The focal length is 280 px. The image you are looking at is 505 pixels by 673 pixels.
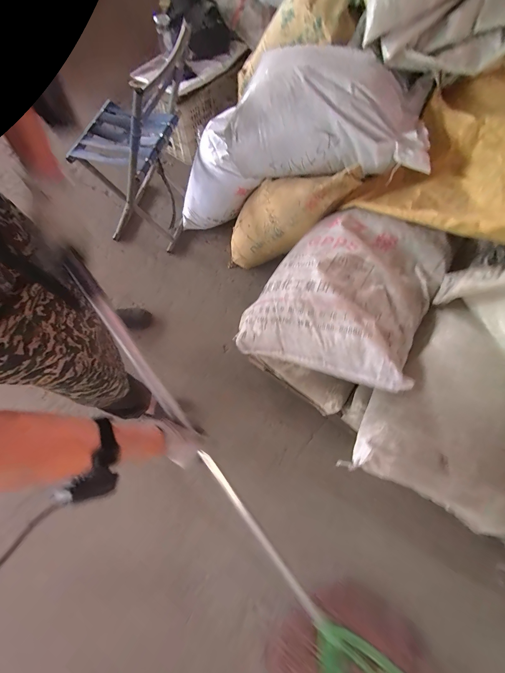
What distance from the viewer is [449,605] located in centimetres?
86.3

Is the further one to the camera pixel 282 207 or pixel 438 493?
pixel 282 207

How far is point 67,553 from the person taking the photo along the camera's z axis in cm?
80.5

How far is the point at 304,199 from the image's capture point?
88.4cm

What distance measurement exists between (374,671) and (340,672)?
3.99 inches

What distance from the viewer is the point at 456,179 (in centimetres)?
72.4

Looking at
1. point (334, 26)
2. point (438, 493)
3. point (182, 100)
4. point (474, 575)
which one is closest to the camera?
point (438, 493)

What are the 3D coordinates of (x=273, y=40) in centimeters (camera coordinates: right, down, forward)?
(8.6, -123.0, 114.6)

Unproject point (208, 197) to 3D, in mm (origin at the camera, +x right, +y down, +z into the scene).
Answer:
(-182, -579, 1153)

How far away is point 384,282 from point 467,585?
3.341ft

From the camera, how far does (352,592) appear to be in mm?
860

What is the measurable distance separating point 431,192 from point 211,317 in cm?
87.2

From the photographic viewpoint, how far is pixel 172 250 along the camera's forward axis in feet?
4.489

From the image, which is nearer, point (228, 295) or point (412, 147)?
point (412, 147)

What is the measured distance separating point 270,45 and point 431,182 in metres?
0.979

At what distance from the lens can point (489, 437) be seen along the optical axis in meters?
0.493

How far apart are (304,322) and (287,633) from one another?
0.909m

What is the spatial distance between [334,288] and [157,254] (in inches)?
40.02

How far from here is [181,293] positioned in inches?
50.53

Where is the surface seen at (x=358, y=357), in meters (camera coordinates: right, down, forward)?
(0.218, 0.044, 0.570)

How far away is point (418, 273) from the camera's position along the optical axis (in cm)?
70.4

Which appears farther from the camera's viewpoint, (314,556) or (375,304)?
(314,556)

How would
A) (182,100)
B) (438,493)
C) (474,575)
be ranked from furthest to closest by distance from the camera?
1. (182,100)
2. (474,575)
3. (438,493)
